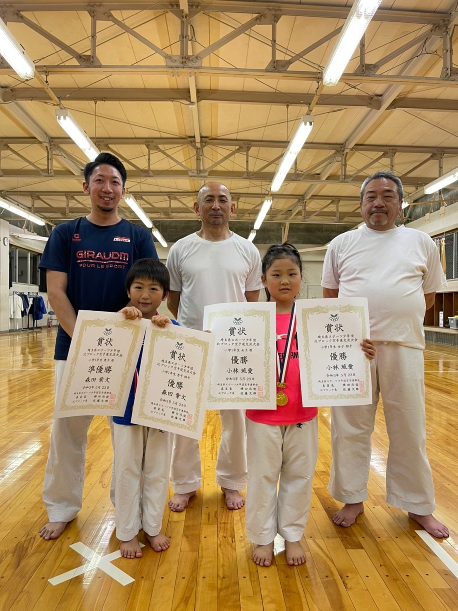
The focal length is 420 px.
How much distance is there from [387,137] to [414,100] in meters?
1.64

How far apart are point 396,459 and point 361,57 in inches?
181

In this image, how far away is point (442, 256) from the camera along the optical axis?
11188 millimetres

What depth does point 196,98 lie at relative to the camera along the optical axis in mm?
6074

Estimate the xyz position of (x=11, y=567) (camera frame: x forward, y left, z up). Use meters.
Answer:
(1.58, 0.82, -0.99)

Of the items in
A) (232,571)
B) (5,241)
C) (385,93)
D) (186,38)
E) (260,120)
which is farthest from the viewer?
(5,241)

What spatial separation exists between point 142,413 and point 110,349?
28cm

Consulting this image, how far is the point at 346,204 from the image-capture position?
13898mm

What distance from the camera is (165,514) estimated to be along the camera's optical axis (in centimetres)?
202

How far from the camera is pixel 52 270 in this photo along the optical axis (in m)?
1.82

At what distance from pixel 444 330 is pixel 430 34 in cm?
790

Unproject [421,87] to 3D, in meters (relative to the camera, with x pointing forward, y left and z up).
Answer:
(6.30, -2.90, 3.28)

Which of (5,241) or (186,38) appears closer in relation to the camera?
(186,38)

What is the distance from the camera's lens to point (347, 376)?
1.67 meters

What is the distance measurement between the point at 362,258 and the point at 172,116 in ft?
20.8

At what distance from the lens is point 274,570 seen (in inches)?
61.5

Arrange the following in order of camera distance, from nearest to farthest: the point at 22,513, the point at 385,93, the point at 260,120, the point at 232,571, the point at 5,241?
the point at 232,571 < the point at 22,513 < the point at 385,93 < the point at 260,120 < the point at 5,241

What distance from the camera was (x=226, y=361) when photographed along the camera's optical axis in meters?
1.65

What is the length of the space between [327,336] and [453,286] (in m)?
10.8

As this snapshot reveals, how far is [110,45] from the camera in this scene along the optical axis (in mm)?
5301

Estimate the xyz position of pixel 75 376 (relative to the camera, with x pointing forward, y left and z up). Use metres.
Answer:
(1.63, 0.60, -0.28)

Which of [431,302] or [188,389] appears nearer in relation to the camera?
[188,389]

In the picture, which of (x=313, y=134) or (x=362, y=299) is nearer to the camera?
(x=362, y=299)
